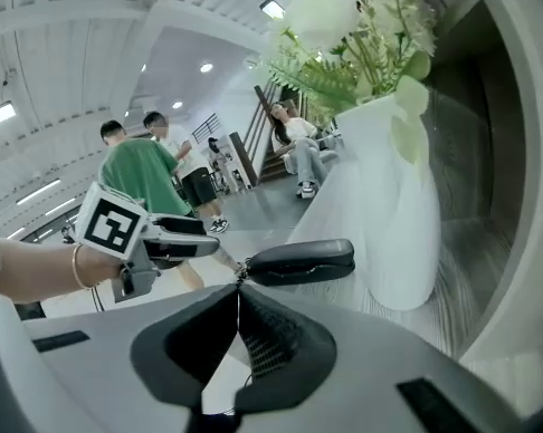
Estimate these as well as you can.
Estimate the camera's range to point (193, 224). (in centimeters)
That's 26.0 centimeters.
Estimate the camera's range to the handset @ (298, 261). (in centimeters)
That's 26.9 centimeters.
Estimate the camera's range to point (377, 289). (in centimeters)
That's 19.9 centimeters.
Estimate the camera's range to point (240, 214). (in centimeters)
That's 229.8 centimeters.
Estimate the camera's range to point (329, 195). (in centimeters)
That's 59.8 centimeters.
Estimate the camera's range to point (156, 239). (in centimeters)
That's 18.4 centimeters.
